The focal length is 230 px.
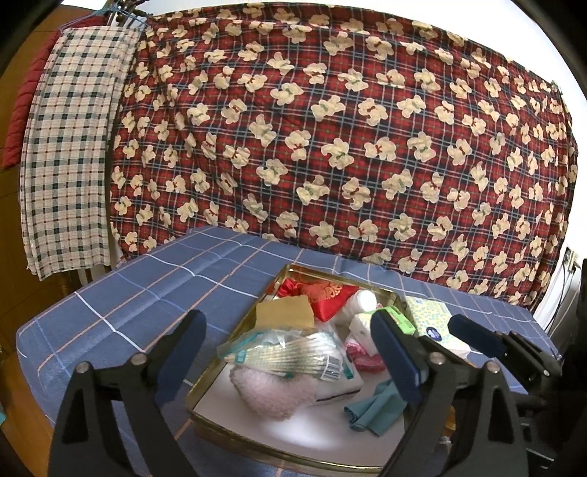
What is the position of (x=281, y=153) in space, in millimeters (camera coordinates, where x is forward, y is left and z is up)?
(493, 14, 230)

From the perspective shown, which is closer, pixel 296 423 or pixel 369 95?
pixel 296 423

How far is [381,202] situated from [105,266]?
1.002 metres

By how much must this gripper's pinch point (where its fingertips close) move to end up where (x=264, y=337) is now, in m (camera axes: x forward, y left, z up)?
(0.052, 0.019, -0.040)

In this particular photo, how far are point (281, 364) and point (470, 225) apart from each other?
590 mm

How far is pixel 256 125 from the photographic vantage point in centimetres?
48.3

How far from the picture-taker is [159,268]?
0.358 meters

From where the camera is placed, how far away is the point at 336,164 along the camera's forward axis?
471 millimetres

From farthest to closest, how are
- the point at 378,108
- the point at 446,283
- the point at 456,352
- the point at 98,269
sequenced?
the point at 98,269, the point at 446,283, the point at 378,108, the point at 456,352

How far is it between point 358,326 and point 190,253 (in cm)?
35.8

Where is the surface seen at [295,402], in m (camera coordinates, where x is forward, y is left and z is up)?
(0.148, -0.006, -0.119)

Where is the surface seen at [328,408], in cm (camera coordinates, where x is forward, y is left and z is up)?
(17.4, -4.0, -15.0)

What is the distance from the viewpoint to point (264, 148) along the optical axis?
49.9 centimetres

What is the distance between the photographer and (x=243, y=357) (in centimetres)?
16.5

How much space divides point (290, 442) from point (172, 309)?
0.226 m

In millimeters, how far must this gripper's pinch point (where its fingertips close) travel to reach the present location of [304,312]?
125

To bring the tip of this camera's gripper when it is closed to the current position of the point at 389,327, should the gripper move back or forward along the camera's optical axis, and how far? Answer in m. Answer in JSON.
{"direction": "back", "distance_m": 0.040}

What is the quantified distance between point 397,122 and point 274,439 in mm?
585

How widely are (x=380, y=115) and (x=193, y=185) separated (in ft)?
1.792

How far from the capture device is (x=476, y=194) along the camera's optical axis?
1.359ft

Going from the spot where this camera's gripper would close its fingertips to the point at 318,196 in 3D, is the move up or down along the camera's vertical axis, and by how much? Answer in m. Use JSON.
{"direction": "up", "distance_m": 0.164}

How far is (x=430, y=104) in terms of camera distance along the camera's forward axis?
1.229 feet

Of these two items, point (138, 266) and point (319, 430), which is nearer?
point (319, 430)

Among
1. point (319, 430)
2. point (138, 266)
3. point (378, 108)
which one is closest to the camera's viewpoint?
point (319, 430)

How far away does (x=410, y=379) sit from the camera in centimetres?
6.3

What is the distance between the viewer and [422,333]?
0.239 meters
